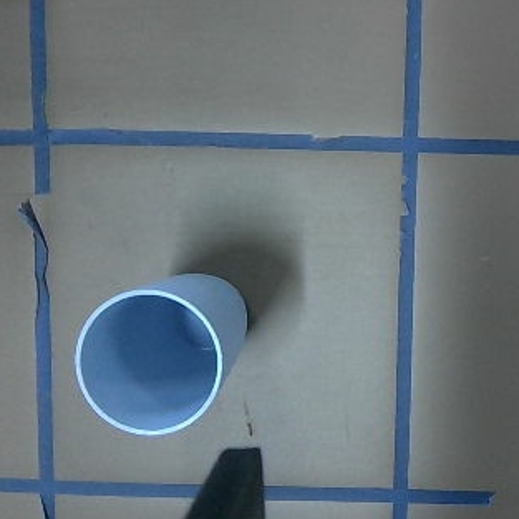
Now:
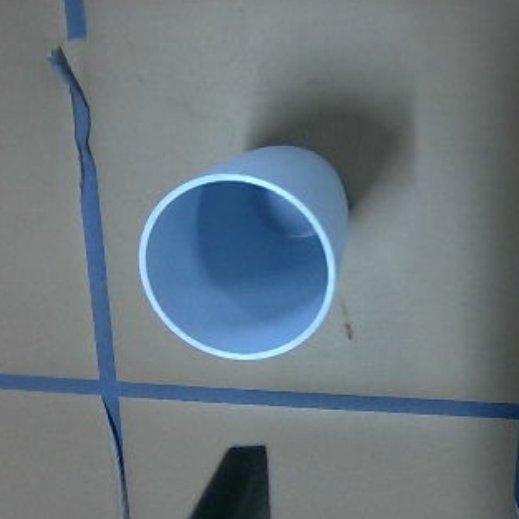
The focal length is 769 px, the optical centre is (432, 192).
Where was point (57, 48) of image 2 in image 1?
[26, 201]
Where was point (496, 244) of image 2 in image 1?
[370, 350]
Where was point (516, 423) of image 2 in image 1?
[390, 506]
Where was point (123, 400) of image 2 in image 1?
[59, 497]
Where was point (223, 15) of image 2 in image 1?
[156, 174]
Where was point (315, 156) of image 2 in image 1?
[225, 281]
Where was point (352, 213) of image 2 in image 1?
[252, 327]
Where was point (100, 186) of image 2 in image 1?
[51, 309]
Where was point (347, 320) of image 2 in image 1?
[248, 420]
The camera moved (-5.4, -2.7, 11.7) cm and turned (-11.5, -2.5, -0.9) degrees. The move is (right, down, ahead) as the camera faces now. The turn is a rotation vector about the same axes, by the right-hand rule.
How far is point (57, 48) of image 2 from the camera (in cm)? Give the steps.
Same point in image 1: (26, 201)
Lens distortion: small
With the camera's turn undone = (26, 201) rotated by (11.5, 2.5, 0.9) degrees = (62, 40)
Disparity in y = 40 − 48 = -8 px, too small to triangulate
Depth ≈ 39.1 cm
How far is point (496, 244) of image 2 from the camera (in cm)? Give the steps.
Same point in image 1: (370, 350)
Lens distortion: small
With the camera's turn undone = (370, 350) rotated by (11.5, 2.5, 0.9) degrees = (403, 193)
Disparity in x = 403 − 496 = -93 px
Pixels from centre = 403 − 432 = -29 px
Depth = (focal length × move right − pixels from centre × move ahead) / disparity = (769 × (-5.4) − (-29) × 11.7) / (-93) = (-4152.6 − (-339.3)) / (-93) = -3813.3 / (-93) = 41.0 cm
